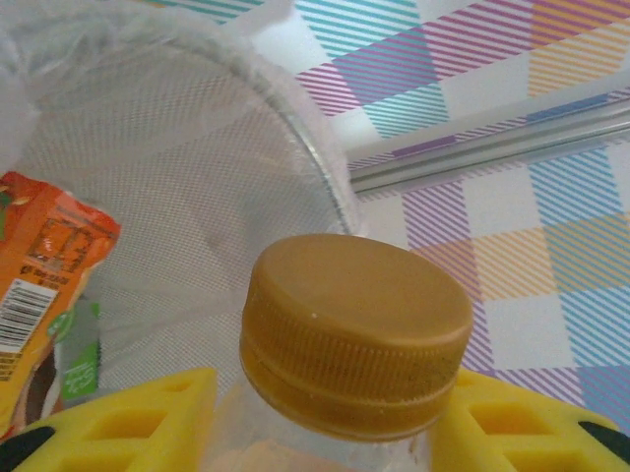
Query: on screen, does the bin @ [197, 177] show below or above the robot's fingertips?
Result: above
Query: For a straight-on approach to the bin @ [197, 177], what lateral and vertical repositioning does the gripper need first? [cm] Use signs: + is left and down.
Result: 6.8, -0.3
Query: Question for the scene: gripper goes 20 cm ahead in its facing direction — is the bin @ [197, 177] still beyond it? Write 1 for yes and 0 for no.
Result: 0
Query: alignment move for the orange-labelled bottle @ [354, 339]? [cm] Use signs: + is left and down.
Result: -0.5, -3.7
